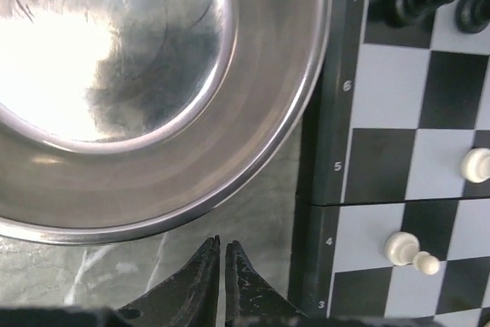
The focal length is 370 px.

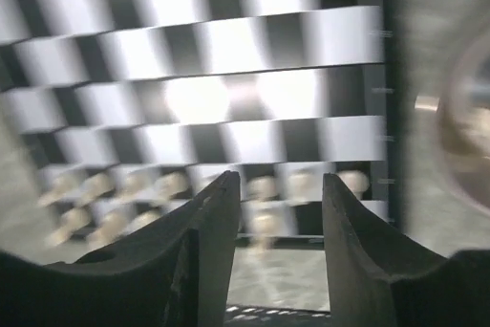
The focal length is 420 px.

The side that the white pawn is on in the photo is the left.
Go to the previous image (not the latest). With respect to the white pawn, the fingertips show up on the left side of the frame.
